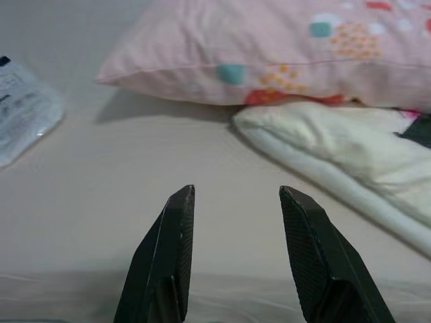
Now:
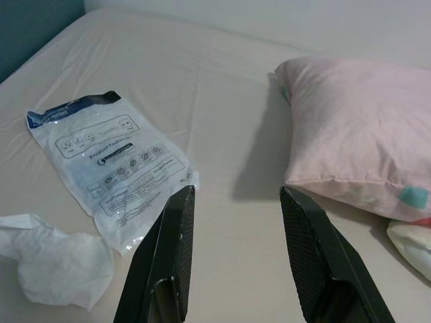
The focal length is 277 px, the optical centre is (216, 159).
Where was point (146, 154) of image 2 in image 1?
[20, 101]
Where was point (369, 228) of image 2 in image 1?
[225, 125]
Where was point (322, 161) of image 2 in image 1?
[127, 56]
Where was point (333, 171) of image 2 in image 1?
[139, 63]
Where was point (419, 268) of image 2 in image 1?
[262, 147]
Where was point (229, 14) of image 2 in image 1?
out of view
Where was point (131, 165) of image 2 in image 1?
[4, 112]
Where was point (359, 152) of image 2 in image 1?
[164, 40]
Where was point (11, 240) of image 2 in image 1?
out of view
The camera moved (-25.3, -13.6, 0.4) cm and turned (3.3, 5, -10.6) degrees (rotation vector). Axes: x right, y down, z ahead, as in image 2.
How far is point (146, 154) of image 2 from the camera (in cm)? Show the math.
Same point in image 1: (20, 101)
Lens distortion: small
Without the rotation = (20, 101) rotated by (-3.3, -5, 10.6) degrees = (-2, 75)
Shift in x = -2 - 146 = -148 px
Pixels from centre = -2 - 216 = -218 px
Depth = (focal length * move right - pixels from centre * move ahead) / shift = (277 * (-25.3) - (-218) * 0.4) / (-148) = (-7008.1 - (-87.2)) / (-148) = -6920.9 / (-148) = 46.8 cm
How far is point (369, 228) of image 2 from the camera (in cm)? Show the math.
Same point in image 1: (225, 125)
Lens distortion: small
Without the rotation = (225, 125) rotated by (-3.3, -5, 10.6) degrees = (206, 141)
Shift in x = 206 - 369 = -163 px
Pixels from centre = 206 - 216 = -10 px
Depth = (focal length * move right - pixels from centre * move ahead) / shift = (277 * (-25.3) - (-10) * 0.4) / (-163) = (-7008.1 - (-4)) / (-163) = -7004.1 / (-163) = 43.0 cm
